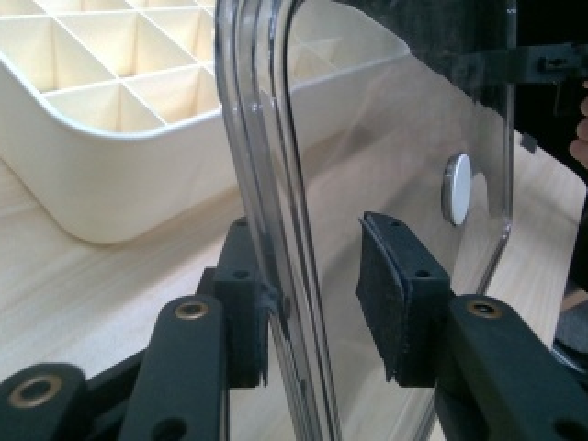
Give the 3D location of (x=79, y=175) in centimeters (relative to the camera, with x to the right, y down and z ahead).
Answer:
(-8.4, -1.8, 15.2)

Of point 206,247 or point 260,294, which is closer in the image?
point 260,294

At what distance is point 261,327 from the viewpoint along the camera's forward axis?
0.079 m

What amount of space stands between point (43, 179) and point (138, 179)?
0.047 meters

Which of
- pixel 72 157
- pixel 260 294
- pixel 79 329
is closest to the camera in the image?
pixel 260 294

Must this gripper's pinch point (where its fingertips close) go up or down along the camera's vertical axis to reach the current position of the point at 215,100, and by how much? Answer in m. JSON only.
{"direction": "up", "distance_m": 0.083}

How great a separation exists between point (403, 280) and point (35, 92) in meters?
0.138

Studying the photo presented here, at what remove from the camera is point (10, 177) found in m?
0.199

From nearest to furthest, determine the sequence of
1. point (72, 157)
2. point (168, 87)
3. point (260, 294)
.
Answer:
point (260, 294) → point (72, 157) → point (168, 87)

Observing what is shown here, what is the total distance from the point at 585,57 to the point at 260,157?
29.0cm

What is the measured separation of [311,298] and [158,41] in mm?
237

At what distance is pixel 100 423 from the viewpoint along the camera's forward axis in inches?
2.27

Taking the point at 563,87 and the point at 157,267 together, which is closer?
the point at 157,267

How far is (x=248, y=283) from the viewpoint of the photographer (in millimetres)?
76

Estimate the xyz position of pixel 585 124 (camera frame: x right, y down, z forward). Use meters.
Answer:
(0.229, -0.076, 0.321)

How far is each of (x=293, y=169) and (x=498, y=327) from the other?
0.144ft

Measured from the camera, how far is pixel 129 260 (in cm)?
19.7

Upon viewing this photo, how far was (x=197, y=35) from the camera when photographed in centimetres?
30.5

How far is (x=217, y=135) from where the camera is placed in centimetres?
18.2

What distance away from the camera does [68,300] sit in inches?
6.78

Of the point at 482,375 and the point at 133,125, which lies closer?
the point at 482,375

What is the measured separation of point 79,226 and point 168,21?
17.3 cm

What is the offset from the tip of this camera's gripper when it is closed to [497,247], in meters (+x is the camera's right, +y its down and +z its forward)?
(0.156, 0.014, 0.208)

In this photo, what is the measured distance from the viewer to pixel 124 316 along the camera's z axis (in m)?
0.178

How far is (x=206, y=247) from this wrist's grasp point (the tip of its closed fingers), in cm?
12.0

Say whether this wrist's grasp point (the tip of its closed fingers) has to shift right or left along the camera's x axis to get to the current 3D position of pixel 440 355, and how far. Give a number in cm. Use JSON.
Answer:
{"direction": "right", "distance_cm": 2.3}

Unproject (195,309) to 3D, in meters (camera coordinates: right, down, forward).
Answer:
(-0.018, 0.016, 0.071)
